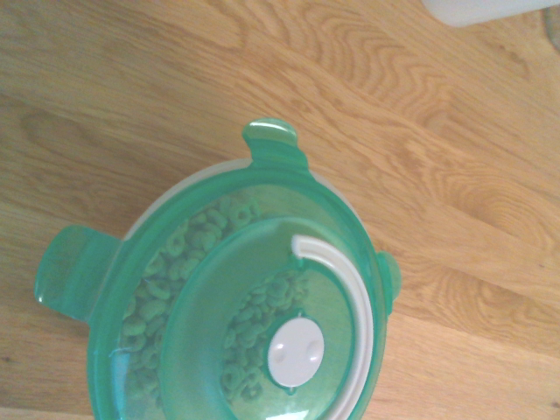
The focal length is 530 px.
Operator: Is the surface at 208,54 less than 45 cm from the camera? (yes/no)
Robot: yes
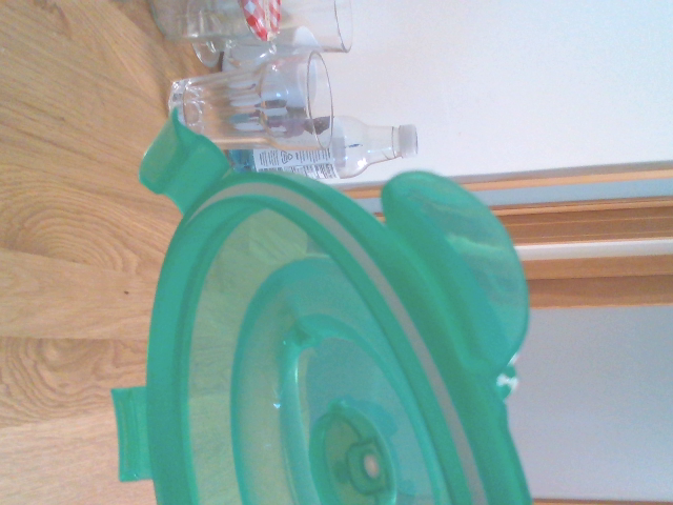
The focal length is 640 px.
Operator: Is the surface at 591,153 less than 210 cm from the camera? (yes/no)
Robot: yes
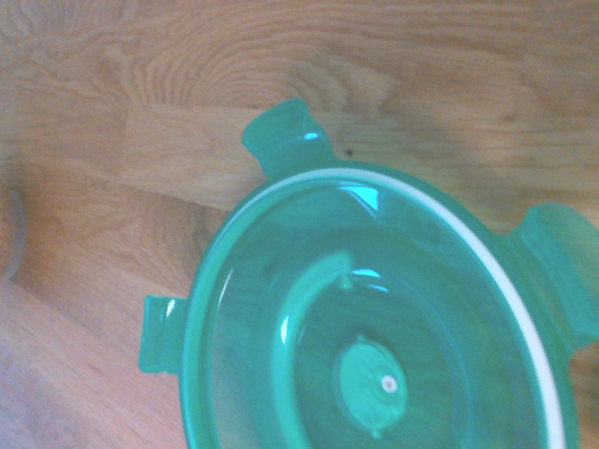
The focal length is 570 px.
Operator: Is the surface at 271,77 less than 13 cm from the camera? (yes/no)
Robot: no
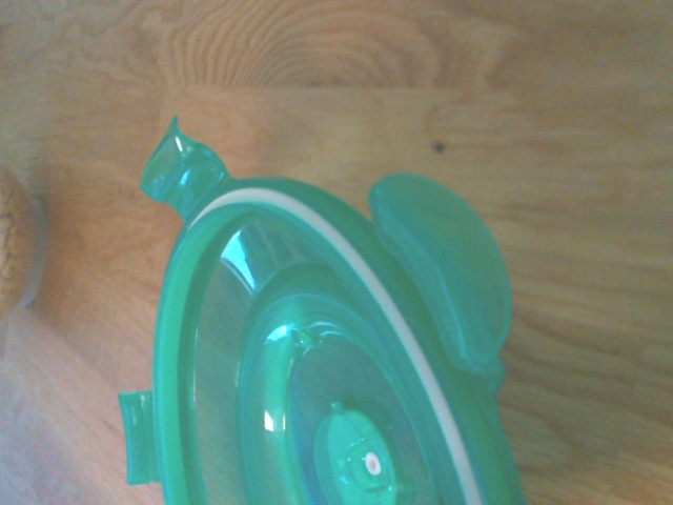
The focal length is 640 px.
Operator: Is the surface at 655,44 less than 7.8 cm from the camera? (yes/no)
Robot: no
